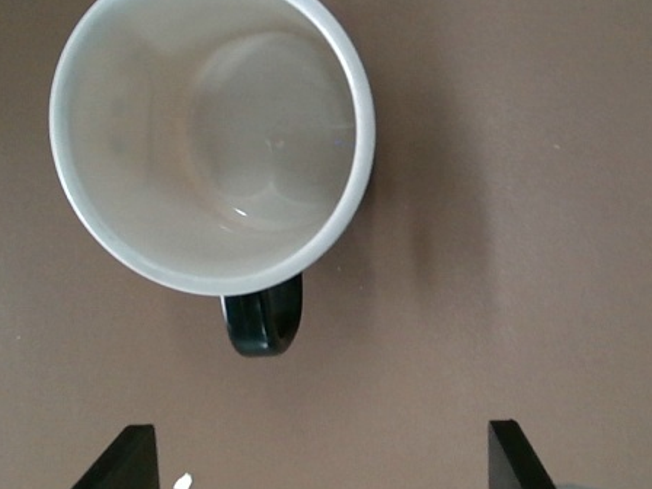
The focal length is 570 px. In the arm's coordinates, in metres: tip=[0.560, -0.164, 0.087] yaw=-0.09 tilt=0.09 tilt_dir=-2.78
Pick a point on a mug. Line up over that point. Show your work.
Mug: pixel (214, 109)
Going straight down, the gripper lands at: (352, 325)
Error right in the image ≈ -0.059 m
Error up in the image ≈ 0.096 m
Image right, in the arm's axes = (cos(yaw), sin(yaw)) = (cos(-0.09), sin(-0.09)) = (0.996, -0.090)
Image up, in the arm's axes = (-sin(yaw), cos(yaw)) = (0.090, 0.996)
Move = error right × image right + error up × image up = -0.059 × (0.996, -0.090) + 0.096 × (0.090, 0.996) = (-0.050, 0.101) m
New position = tip + move = (0.560, -0.164) + (-0.050, 0.101) = (0.510, -0.063) m
Length of the move = √((-0.050)² + 0.101²) = 0.113 m
Lined up before moving (within 0.02 m)? 0.113 ≥ 0.02, so no
